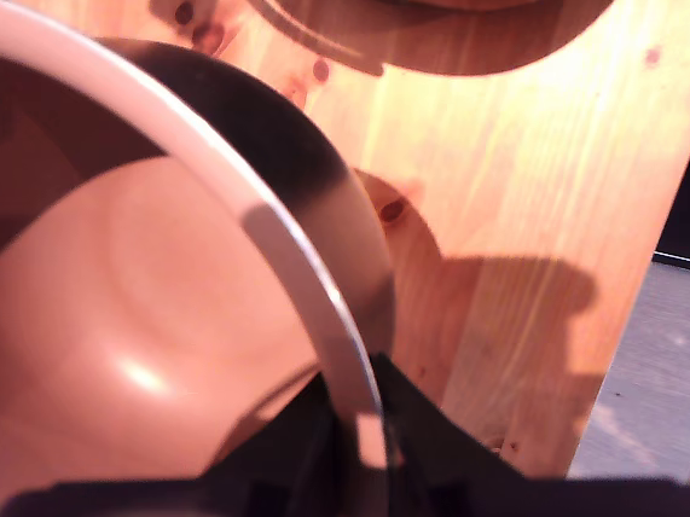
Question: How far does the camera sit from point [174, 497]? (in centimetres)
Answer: 5.7 cm

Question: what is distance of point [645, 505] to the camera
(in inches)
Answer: 2.1 in

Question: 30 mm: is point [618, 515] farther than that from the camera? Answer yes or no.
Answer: Yes

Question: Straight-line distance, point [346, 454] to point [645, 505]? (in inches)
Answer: 2.4 in

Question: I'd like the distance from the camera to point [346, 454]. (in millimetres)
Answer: 106 mm

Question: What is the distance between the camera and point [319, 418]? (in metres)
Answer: 0.099 m

